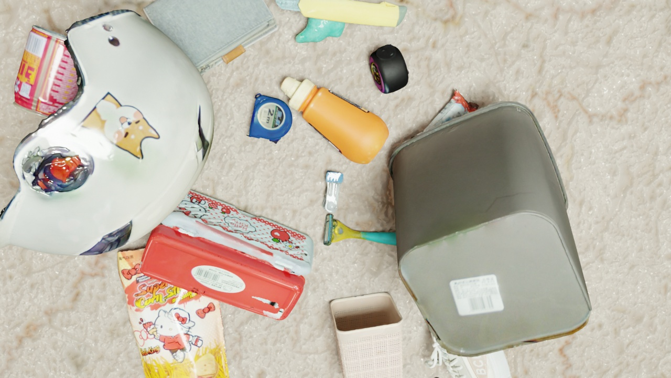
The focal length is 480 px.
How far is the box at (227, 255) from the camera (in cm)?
62.6
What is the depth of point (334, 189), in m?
0.64
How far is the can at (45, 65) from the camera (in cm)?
55.9
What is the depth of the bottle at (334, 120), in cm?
61.3
